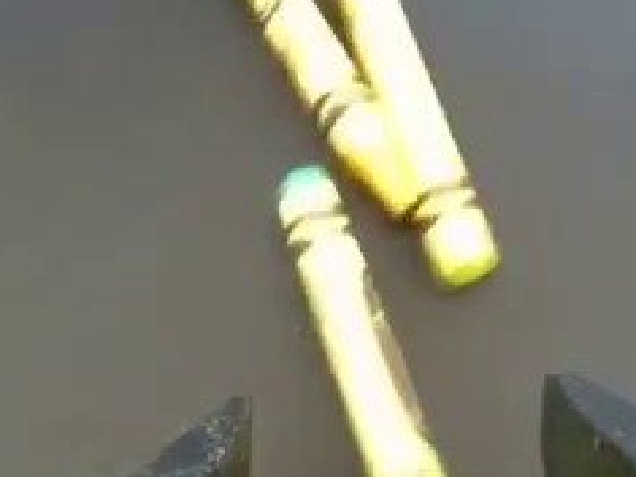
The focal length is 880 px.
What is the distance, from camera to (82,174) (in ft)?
0.472

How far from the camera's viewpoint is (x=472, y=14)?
0.168 m

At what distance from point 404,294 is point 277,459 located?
3.3 centimetres

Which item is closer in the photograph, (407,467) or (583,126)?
(407,467)

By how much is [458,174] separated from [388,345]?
0.102 ft

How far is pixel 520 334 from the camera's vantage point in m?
0.134

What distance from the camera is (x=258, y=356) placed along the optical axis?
0.425 feet

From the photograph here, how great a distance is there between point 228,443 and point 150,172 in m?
0.065

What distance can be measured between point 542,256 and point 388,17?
0.163 feet

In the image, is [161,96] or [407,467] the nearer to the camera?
[407,467]

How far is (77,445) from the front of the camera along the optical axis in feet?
0.396

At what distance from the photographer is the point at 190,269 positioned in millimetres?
136

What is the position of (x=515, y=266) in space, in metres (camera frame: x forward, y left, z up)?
(0.140, -0.031, -0.005)

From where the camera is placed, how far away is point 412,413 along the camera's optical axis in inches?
4.85

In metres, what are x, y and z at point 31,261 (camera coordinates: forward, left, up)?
(0.135, 0.045, -0.004)

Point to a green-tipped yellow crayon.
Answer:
[388, 418]

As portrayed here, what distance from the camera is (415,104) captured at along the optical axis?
0.146 m
